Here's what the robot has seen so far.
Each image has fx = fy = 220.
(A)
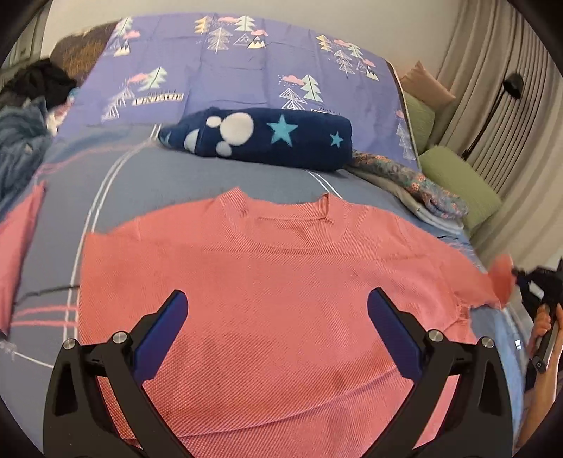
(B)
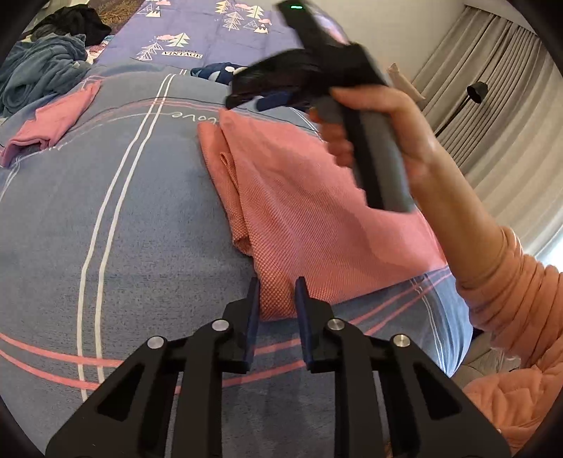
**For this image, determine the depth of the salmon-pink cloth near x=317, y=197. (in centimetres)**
20.8cm, roughly.

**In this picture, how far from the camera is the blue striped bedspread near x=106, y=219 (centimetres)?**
Around 11.7cm.

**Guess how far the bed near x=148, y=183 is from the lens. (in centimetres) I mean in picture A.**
Somewhere near 22.6cm.

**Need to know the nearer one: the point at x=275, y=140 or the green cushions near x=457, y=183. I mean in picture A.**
The point at x=275, y=140, it seems.

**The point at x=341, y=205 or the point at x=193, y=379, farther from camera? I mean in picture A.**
The farther one is the point at x=341, y=205.

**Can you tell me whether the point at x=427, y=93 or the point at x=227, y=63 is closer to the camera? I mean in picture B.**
The point at x=227, y=63 is closer.

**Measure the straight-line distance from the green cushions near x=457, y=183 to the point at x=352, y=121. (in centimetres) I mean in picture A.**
That's roughly 66.9cm.

